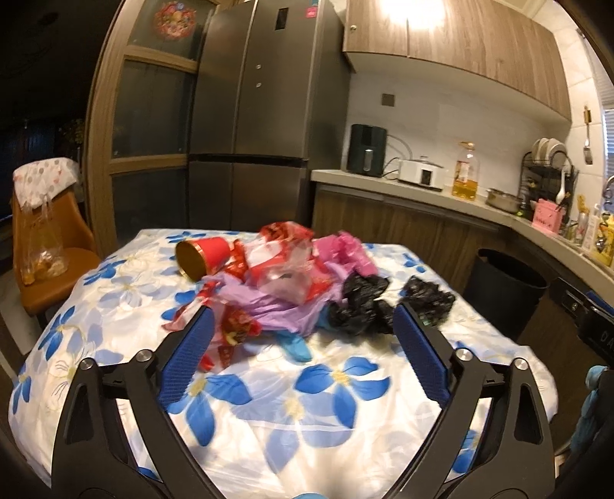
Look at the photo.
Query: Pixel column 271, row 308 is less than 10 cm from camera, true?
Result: no
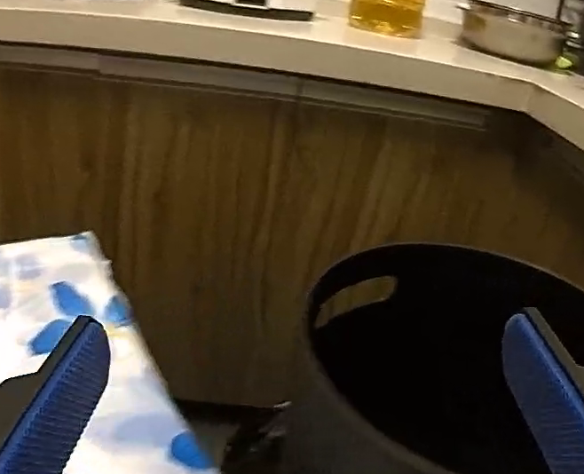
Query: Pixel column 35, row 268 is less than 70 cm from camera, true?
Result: yes
